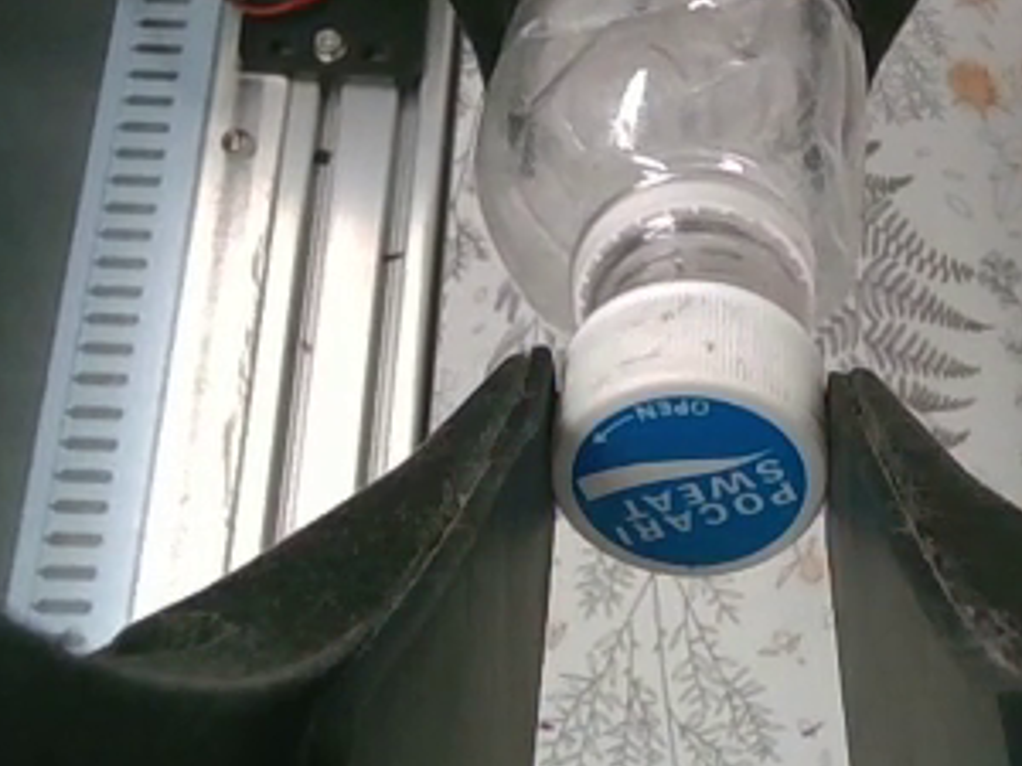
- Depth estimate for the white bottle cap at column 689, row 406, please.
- About 135 millimeters.
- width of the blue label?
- About 24 millimeters.
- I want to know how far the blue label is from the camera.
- About 139 millimeters.
